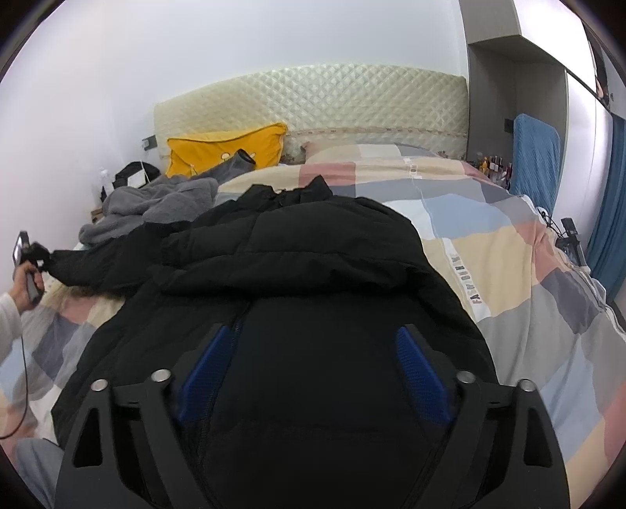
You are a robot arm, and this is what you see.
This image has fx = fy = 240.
Operator: At what distance from the camera does the bed cover located at (509,274) appear in inches? Digits only.
Robot: 12.7
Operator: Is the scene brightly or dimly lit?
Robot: Brightly lit
Operator: Work out how far the black jacket located at (297,251) is from the camera's viewpoint. Answer in inches. Digits only.
Robot: 11.5
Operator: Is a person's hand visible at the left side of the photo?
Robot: Yes, a hand is visible at the left edge, holding a device.
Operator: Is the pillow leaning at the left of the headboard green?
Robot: No, that pillow is yellow.
